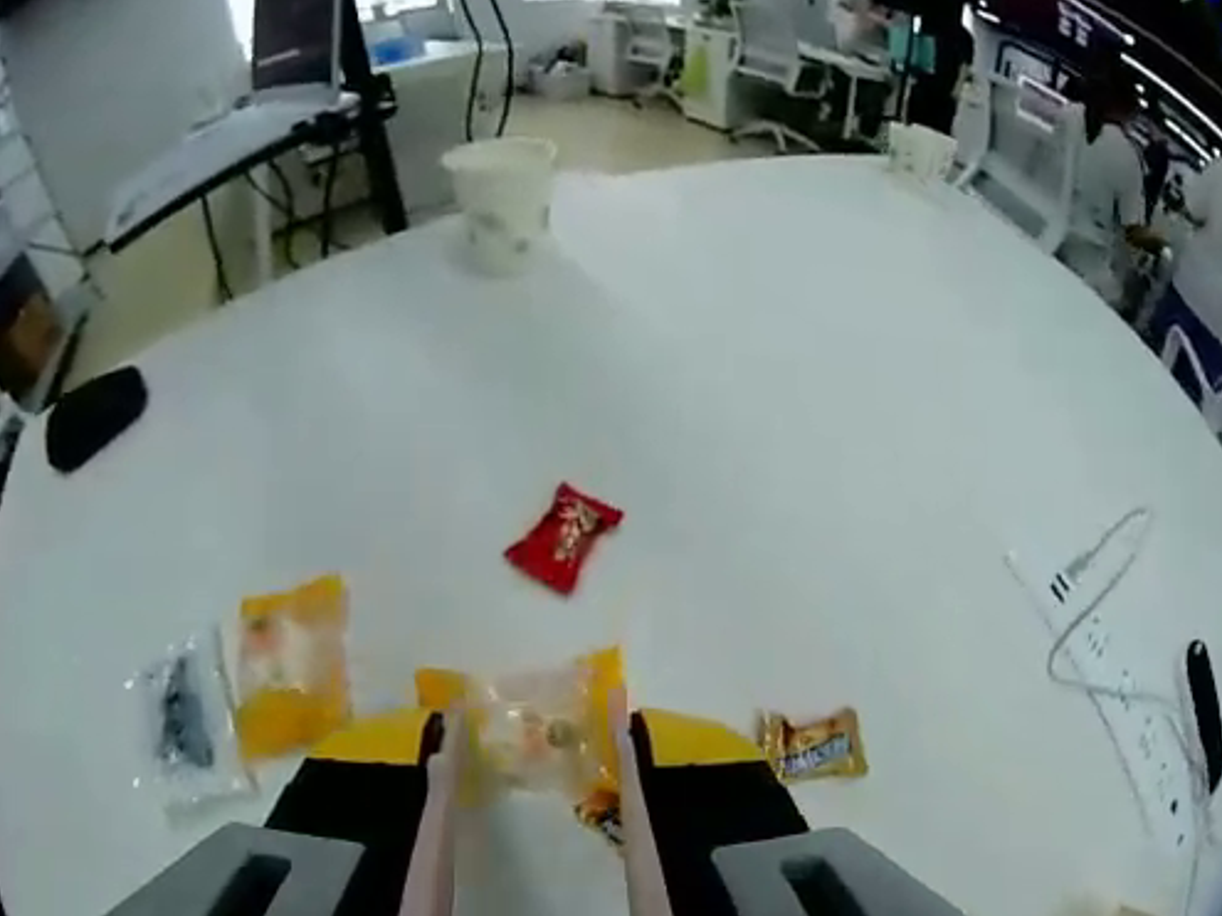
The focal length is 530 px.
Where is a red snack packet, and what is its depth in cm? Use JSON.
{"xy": [564, 537], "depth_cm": 20.2}
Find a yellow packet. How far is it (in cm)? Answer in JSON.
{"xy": [292, 657], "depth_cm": 16.6}
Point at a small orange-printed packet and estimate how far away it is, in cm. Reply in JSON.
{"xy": [813, 741], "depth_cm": 14.6}
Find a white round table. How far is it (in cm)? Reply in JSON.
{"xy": [823, 354], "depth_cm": 27.6}
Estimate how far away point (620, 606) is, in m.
0.194
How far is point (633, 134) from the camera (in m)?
2.825
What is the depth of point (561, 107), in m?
3.339
